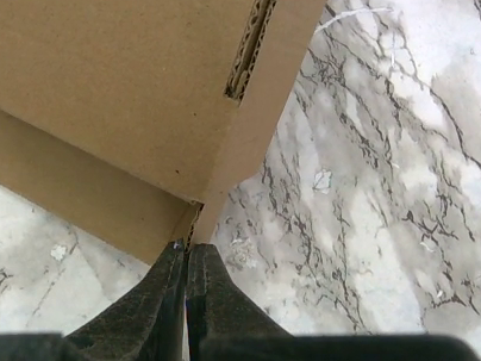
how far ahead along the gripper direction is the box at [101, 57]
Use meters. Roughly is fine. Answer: 0.03 m forward.
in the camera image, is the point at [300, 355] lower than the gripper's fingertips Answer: Yes.
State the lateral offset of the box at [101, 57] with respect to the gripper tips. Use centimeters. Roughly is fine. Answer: 2 cm to the left, more or less.
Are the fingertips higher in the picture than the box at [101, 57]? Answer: No.
